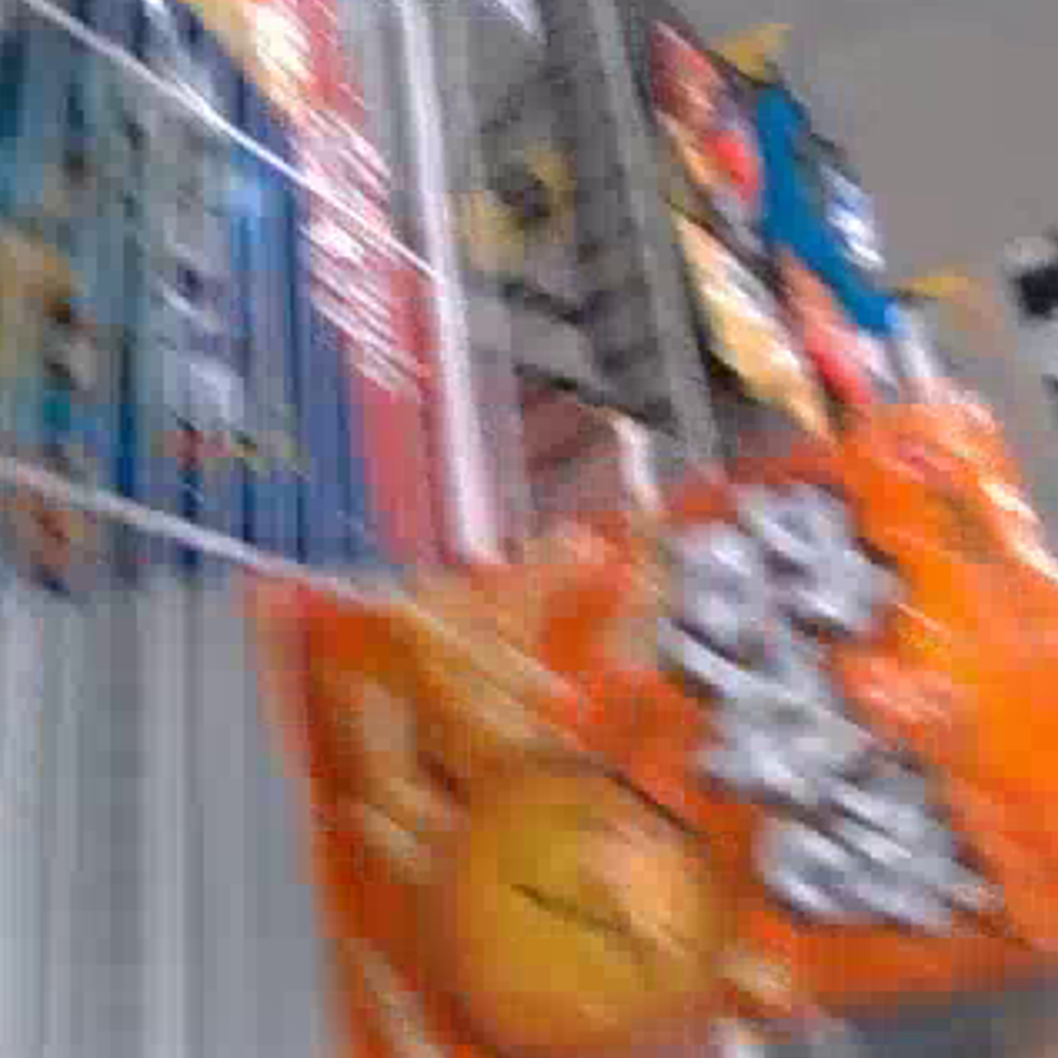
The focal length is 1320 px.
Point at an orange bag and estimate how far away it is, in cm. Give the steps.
Pixel: (622, 812)
Opposite edges: (649, 519), (782, 1019)
Apparent size = √((782 - 649)² + (1019 - 519)²) = 517 px
Real size ≈ 13.2 cm
Distance = focal length · real size / apparent size = 1320 · 13.2 / 517 = 33.7 cm
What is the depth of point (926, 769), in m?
0.326
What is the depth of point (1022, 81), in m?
2.068
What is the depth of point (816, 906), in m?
0.320
